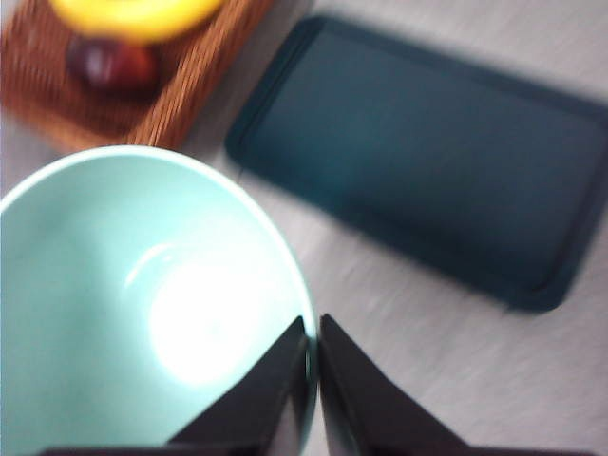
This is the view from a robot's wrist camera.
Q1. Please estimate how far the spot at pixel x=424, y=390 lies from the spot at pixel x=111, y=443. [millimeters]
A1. About 186 millimetres

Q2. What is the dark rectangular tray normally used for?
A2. It is normally used for carrying or serving things such as food and dishes.

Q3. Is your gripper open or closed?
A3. My gripper looks closed, with its fingers pinched around a thin rim.

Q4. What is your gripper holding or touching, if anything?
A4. The rim of a pale green bowl

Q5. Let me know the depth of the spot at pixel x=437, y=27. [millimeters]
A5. About 340 millimetres

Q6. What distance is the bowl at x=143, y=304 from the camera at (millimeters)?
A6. About 174 millimetres

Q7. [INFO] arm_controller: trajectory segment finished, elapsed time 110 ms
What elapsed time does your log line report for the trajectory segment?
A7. The log line reports an elapsed time of 110 ms.

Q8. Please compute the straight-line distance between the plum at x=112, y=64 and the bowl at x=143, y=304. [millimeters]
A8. About 228 millimetres

